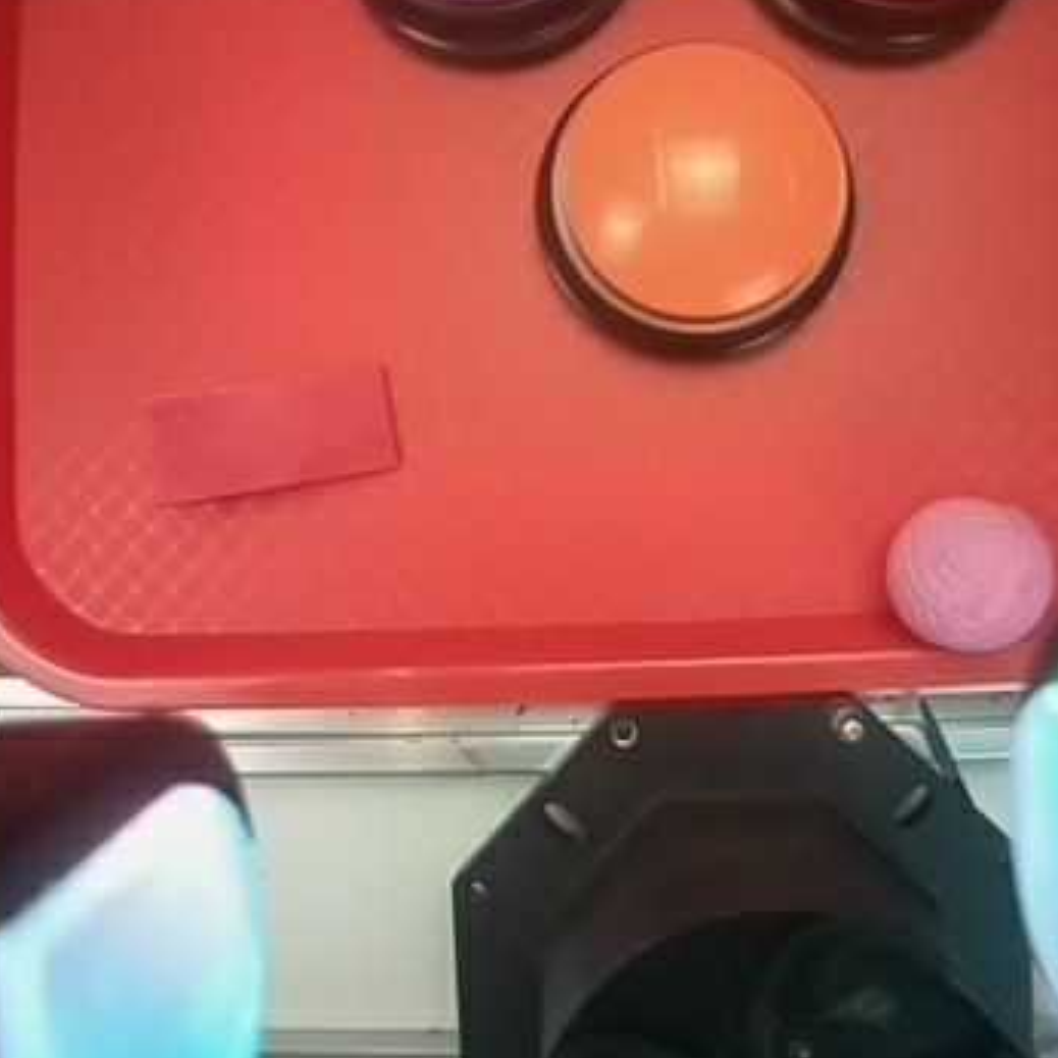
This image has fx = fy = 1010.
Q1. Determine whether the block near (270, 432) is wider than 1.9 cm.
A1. Yes

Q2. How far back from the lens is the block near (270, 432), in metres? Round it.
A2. 0.29

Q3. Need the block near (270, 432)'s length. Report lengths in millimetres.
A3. 72

